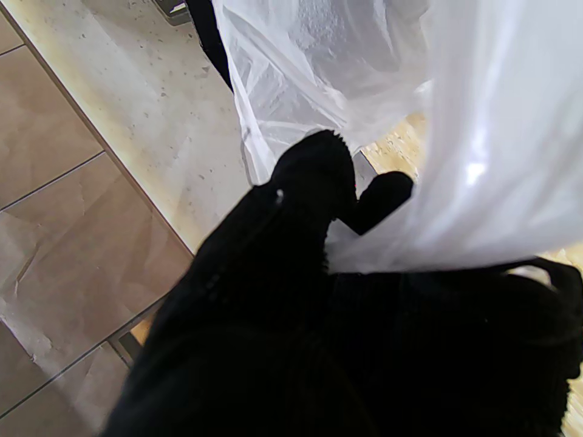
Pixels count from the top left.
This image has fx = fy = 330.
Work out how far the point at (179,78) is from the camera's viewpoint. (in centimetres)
57.5
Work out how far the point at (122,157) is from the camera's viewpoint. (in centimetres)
53.4
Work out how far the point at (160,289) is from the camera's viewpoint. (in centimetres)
50.2
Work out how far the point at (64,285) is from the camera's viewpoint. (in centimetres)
48.3
